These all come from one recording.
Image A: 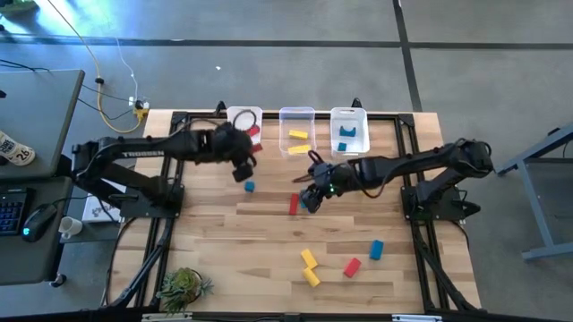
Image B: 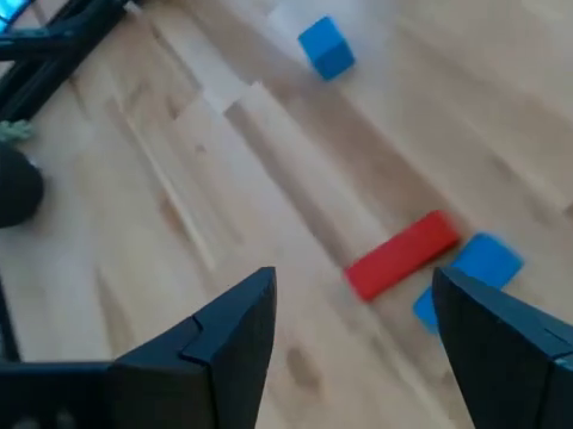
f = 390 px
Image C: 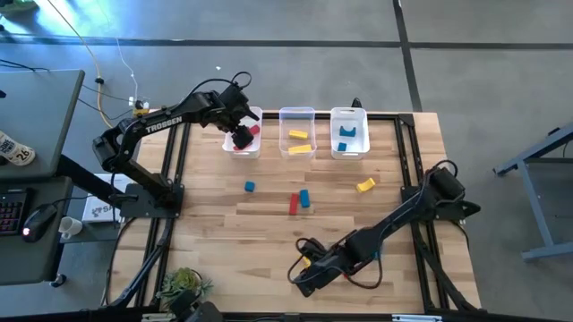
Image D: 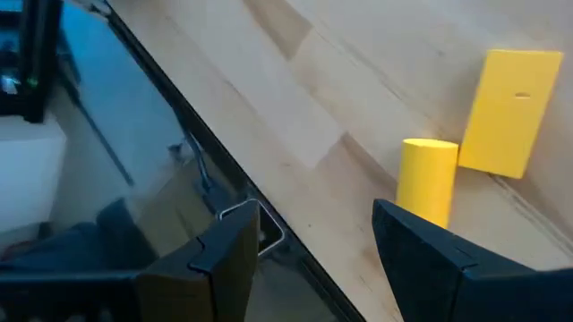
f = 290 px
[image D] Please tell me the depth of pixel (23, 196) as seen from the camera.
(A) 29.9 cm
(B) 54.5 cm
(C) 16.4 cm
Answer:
B
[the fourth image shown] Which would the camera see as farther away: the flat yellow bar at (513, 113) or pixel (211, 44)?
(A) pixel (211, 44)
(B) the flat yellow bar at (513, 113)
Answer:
A
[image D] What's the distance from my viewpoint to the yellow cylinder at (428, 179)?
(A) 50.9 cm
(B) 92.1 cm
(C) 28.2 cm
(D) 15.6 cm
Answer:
D
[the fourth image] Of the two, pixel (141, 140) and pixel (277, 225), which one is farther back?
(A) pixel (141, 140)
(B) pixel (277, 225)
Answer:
A
